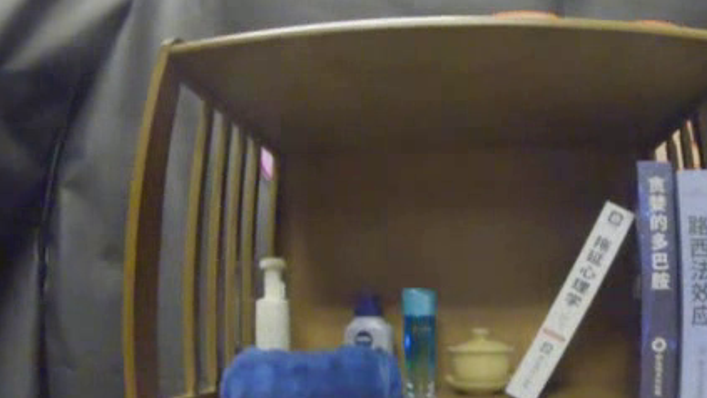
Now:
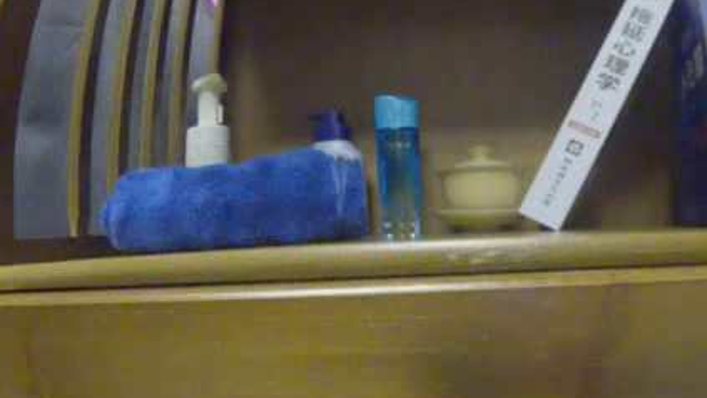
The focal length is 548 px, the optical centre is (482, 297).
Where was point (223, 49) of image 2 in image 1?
[277, 214]
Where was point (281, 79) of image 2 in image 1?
[323, 246]
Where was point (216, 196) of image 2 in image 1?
[305, 387]
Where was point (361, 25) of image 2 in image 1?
[390, 209]
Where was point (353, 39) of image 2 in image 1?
[383, 220]
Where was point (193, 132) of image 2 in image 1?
[262, 303]
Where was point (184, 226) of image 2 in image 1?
out of view
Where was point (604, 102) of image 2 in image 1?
[569, 315]
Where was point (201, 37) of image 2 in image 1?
[262, 207]
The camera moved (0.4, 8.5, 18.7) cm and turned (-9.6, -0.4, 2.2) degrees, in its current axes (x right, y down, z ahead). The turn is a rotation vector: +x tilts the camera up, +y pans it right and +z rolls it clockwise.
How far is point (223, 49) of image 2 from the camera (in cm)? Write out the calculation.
In image 1: (277, 214)
Lens distortion: too large to triangulate
Estimated depth: about 50.8 cm
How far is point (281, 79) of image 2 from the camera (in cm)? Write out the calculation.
In image 1: (323, 246)
Lens distortion: too large to triangulate
Estimated depth: about 52.7 cm
